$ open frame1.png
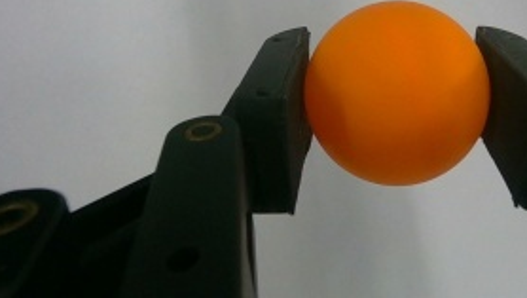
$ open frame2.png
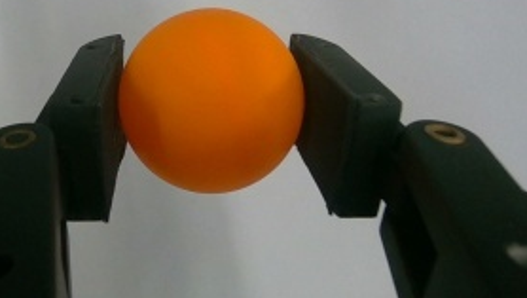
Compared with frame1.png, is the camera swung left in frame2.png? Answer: no
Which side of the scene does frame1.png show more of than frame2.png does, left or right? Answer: left
